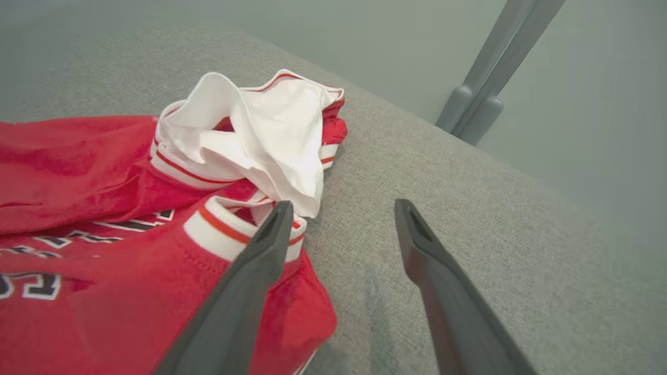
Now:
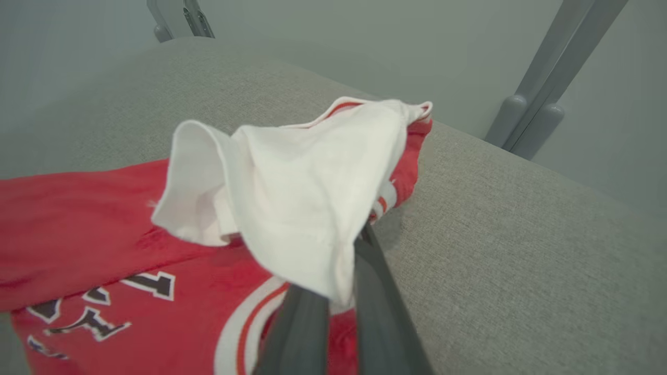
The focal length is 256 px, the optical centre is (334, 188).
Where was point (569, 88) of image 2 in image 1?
[508, 82]
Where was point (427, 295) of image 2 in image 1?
[360, 256]
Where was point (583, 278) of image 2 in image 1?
[500, 242]
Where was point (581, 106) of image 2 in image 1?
[517, 100]
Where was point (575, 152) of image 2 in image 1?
[509, 143]
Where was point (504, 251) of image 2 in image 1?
[433, 217]
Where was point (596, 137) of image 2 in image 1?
[528, 130]
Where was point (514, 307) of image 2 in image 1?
hidden
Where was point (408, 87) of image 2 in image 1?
[366, 70]
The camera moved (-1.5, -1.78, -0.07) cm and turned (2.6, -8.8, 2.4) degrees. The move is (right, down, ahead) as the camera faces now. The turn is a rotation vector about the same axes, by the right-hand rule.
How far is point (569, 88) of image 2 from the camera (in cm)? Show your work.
Match in image 1: (508, 82)
Lens distortion: too large to triangulate
Depth by eye ≈ 36.0 cm
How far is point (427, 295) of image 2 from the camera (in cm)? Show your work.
Match in image 1: (360, 256)
Lens distortion: small
With the camera's turn undone = (360, 256) rotated by (-2.6, 8.8, -2.4) degrees = (405, 269)
Disparity in y = 269 - 295 = -26 px
Pixels from centre = 269 - 188 = 81 px
Depth = (focal length · move down - pixels from centre · move ahead) / disparity = (256 · (-1.78) - 81 · (-0.07)) / (-26) = (-455.68 - (-5.67)) / (-26) = -450.01 / (-26) = 17.3 cm
